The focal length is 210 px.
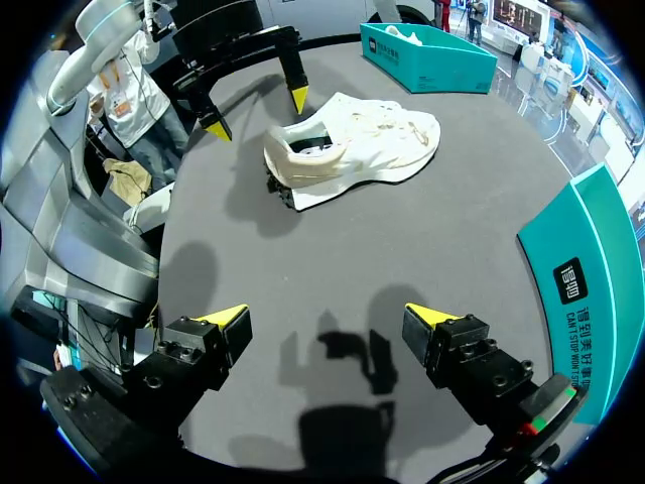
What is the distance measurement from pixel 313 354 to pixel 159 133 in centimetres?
126.4

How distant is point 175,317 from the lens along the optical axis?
0.866 ft

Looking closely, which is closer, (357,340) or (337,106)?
(357,340)

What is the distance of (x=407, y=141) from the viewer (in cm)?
27.5

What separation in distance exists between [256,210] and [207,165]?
20.8 cm

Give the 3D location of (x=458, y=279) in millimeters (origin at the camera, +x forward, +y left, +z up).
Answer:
(233, -169, -61)

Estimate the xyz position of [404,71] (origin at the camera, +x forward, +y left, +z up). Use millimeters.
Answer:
(403, -198, 410)

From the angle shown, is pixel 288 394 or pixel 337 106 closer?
pixel 288 394

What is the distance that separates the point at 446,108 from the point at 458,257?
14.76 inches

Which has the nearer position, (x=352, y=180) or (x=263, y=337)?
(x=263, y=337)

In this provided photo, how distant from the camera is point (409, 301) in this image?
0.23 metres

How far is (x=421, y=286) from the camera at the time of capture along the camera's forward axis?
0.785 ft

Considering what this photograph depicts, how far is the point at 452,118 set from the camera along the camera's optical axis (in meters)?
0.37

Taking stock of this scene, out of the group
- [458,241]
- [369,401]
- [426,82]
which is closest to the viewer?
[369,401]

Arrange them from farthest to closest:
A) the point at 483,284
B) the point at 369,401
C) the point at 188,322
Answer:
the point at 483,284 → the point at 369,401 → the point at 188,322

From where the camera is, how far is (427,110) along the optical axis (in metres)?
0.39

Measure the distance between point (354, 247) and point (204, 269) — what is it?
0.23m

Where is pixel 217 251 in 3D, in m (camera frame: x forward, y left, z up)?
(0.305, 0.173, -0.030)

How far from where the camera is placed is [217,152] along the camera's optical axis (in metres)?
0.42

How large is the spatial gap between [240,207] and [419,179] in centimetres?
29.5

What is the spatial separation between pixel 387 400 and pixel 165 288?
382 mm

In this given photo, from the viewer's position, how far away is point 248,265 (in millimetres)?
287

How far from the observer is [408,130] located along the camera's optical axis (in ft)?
0.89
